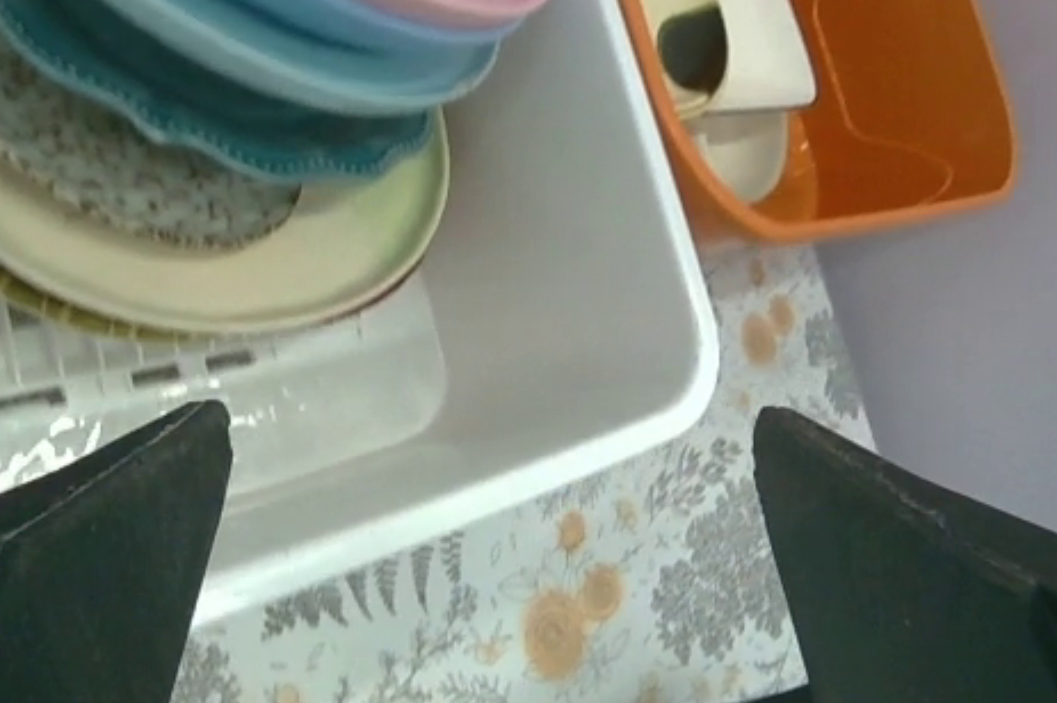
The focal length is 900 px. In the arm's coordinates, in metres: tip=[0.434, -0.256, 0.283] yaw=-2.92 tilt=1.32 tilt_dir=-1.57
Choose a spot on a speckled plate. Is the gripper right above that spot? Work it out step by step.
Speckled plate: pixel (167, 195)
Where the gripper would land: (64, 553)
Gap right in the picture ≈ -0.009 m (measured parallel to the ground, though from here the point appears right of the landing spot)
Gap up in the picture ≈ 0.111 m
Picture right, in the arm's axes = (cos(yaw), sin(yaw)) = (cos(-2.92), sin(-2.92)) = (-0.976, -0.220)
Picture up, in the arm's axes = (-sin(yaw), cos(yaw)) = (0.220, -0.976)
Move = gap right × picture right + gap up × picture up = -0.009 × (-0.976, -0.220) + 0.111 × (0.220, -0.976) = (0.033, -0.106) m
Goal = tip + move = (0.434, -0.256) + (0.033, -0.106) = (0.467, -0.362) m
Distance to move = √(0.033² + (-0.106)²) = 0.111 m
Lined up (within 0.02 m)? 0.111 ≥ 0.02, so no
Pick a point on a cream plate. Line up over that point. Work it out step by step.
Cream plate: pixel (350, 240)
Where the gripper would land: (64, 553)
Gap right in the picture ≈ 0.059 m
Gap up in the picture ≈ 0.112 m
Picture right, in the arm's axes = (cos(yaw), sin(yaw)) = (cos(-2.92), sin(-2.92)) = (-0.976, -0.220)
Picture up, in the arm's axes = (-sin(yaw), cos(yaw)) = (0.220, -0.976)
Move = gap right × picture right + gap up × picture up = 0.059 × (-0.976, -0.220) + 0.112 × (0.220, -0.976) = (-0.033, -0.122) m
Goal = tip + move = (0.434, -0.256) + (-0.033, -0.122) = (0.401, -0.378) m
Distance to move = √((-0.033)² + (-0.122)²) = 0.126 m
Lined up before the move (within 0.02 m)? 0.126 ≥ 0.02, so no
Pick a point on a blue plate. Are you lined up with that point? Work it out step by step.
Blue plate: pixel (55, 26)
Where the gripper would land: (64, 553)
Gap right in the picture ≈ -0.058 m
Gap up in the picture ≈ 0.136 m
Picture right, in the arm's axes = (cos(yaw), sin(yaw)) = (cos(-2.92), sin(-2.92)) = (-0.976, -0.220)
Picture up, in the arm's axes = (-sin(yaw), cos(yaw)) = (0.220, -0.976)
Move = gap right × picture right + gap up × picture up = -0.058 × (-0.976, -0.220) + 0.136 × (0.220, -0.976) = (0.087, -0.120) m
Goal = tip + move = (0.434, -0.256) + (0.087, -0.120) = (0.521, -0.376) m
Distance to move = √(0.087² + (-0.120)²) = 0.148 m
Lined up (within 0.02 m)? 0.148 ≥ 0.02, so no
